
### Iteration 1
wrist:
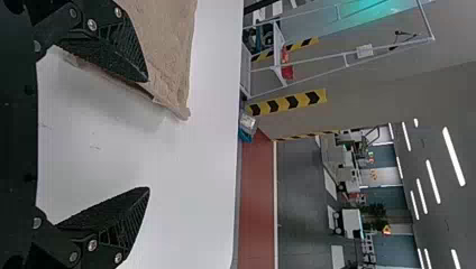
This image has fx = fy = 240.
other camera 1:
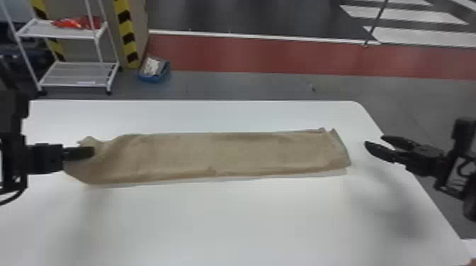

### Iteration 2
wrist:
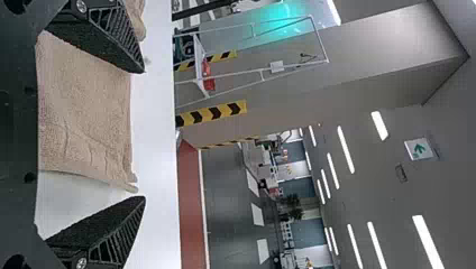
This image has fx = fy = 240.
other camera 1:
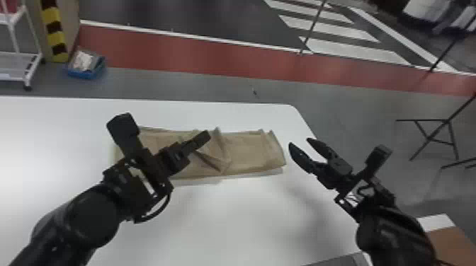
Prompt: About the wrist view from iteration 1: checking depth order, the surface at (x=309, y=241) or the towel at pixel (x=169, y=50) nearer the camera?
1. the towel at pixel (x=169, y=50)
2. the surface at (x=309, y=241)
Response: 1

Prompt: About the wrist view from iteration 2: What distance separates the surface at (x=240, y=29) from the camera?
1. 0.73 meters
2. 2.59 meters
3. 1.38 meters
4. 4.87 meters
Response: 2

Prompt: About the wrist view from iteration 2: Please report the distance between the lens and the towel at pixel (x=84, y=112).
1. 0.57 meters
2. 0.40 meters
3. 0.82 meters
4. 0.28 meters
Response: 4

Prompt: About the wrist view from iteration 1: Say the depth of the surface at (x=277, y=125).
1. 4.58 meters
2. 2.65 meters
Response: 2

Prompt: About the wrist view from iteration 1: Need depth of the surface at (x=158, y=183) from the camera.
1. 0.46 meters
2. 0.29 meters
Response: 2

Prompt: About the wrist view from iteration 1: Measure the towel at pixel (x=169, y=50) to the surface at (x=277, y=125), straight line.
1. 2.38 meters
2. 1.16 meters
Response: 1

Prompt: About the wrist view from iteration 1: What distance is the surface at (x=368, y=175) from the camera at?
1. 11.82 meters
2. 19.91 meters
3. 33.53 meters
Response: 1

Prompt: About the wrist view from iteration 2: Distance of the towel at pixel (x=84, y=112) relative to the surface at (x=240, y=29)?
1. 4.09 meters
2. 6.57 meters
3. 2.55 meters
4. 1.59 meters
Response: 3

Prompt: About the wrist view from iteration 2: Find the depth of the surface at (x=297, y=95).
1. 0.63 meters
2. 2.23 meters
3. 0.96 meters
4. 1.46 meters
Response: 2

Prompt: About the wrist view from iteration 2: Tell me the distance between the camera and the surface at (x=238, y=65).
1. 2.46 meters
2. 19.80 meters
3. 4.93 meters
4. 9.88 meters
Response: 1

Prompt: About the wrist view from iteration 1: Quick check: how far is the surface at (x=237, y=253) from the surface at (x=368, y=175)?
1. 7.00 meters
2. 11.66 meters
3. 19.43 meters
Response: 2

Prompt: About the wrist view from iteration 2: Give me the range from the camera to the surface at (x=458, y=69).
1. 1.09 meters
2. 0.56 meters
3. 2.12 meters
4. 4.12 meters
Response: 3

